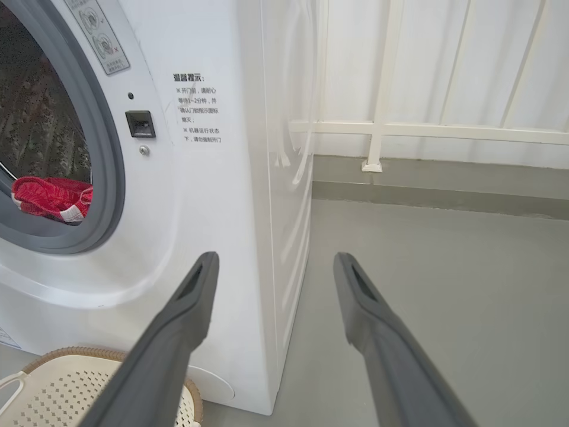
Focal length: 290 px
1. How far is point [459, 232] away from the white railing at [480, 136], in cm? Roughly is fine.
I get 33cm.
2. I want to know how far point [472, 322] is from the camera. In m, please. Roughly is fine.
Depth: 0.59m.
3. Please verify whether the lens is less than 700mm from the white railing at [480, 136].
no
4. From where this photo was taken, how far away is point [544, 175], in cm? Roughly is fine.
Point [544, 175] sits about 99cm away.
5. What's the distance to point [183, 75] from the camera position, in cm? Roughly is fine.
Close to 18cm.
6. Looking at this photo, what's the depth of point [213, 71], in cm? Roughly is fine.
Point [213, 71] sits about 18cm away.
